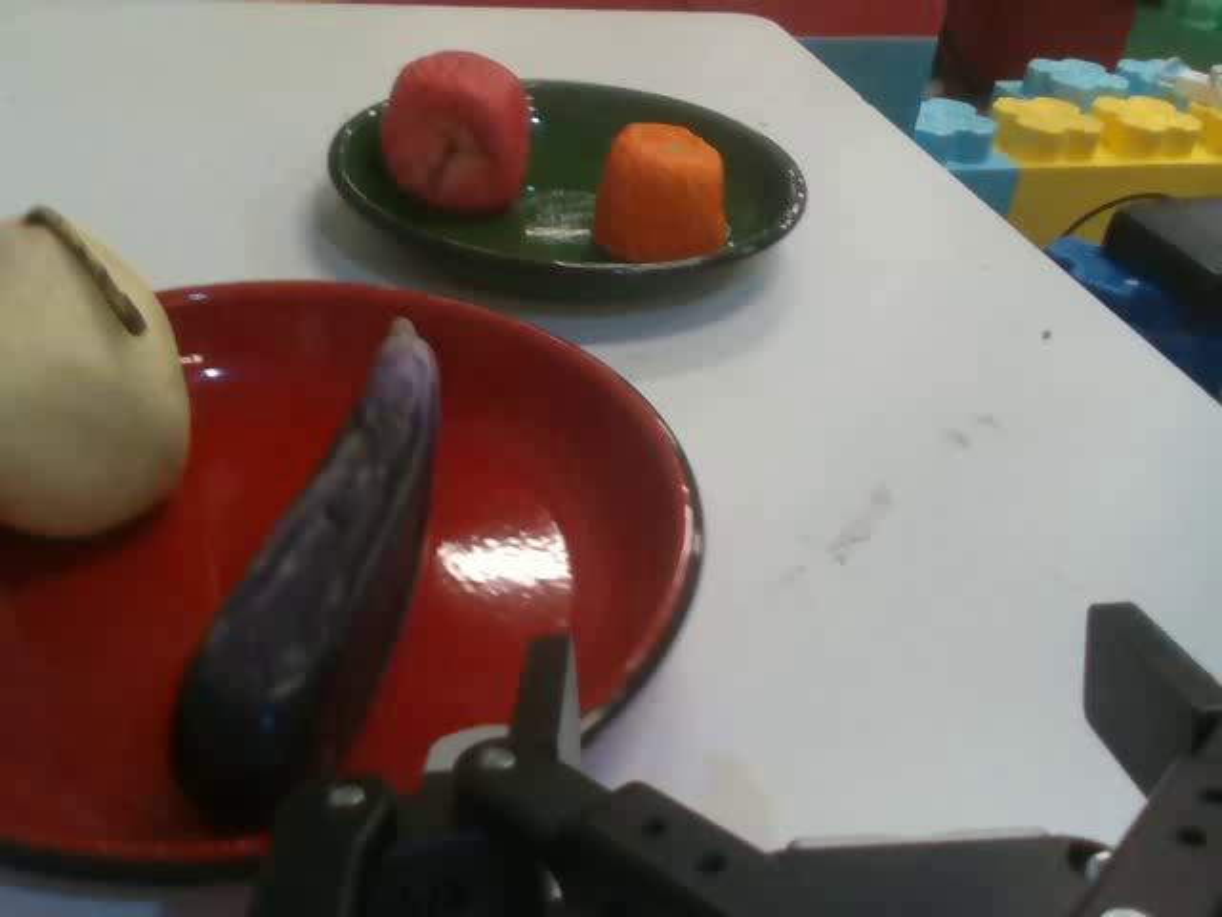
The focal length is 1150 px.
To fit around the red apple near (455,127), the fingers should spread 6.8 centimeters.
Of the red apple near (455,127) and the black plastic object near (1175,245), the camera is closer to the red apple.
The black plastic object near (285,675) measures 4.3 centimeters across.
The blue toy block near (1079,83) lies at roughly 154.8 centimeters from the camera.
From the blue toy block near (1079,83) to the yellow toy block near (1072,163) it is 20.5 centimeters.
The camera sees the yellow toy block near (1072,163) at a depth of 141.3 centimeters.
